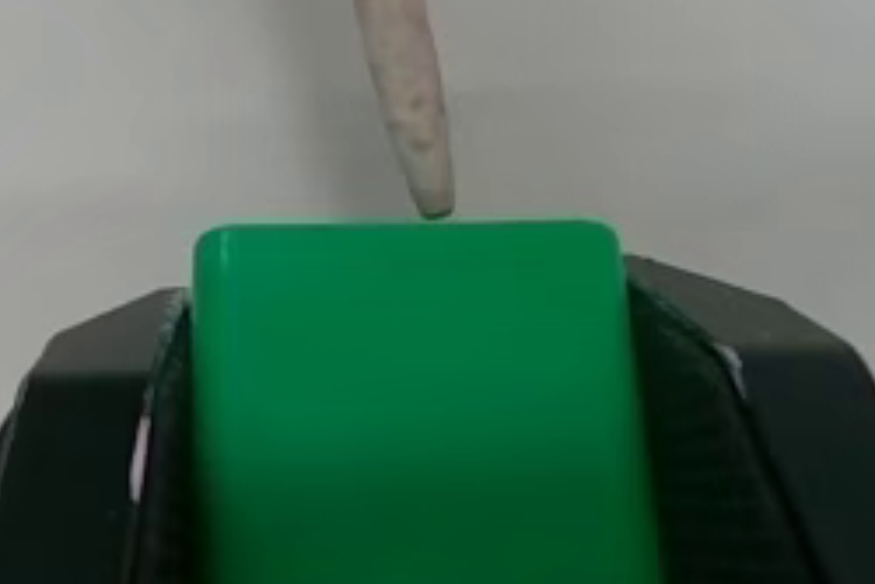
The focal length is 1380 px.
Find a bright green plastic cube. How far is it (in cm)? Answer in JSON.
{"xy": [425, 508], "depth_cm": 7.8}
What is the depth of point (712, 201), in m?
0.12
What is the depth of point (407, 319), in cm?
8.2
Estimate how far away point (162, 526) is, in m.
0.07
